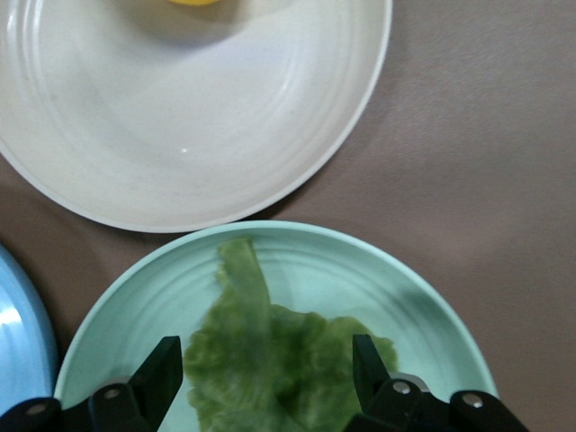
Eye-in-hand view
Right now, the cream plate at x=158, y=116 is 4.8 in from the gripper tips.
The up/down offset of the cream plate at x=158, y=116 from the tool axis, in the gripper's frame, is 4.2 in up.
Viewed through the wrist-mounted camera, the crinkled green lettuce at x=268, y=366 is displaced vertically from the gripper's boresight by 0.3 in down.
